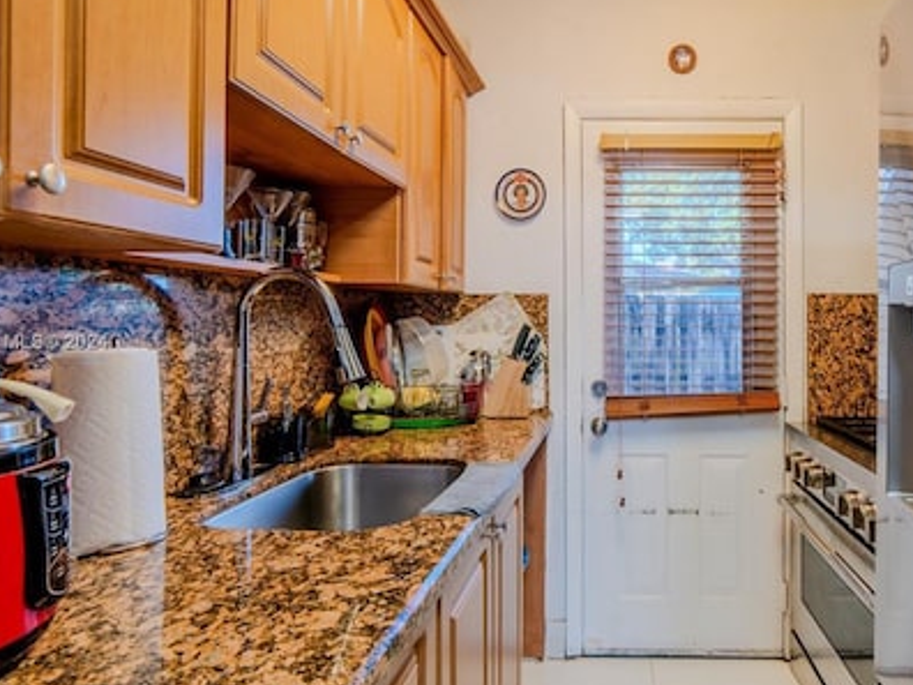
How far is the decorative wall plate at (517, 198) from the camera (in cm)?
245.7
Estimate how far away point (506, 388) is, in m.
2.381
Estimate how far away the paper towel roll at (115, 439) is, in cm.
93.1
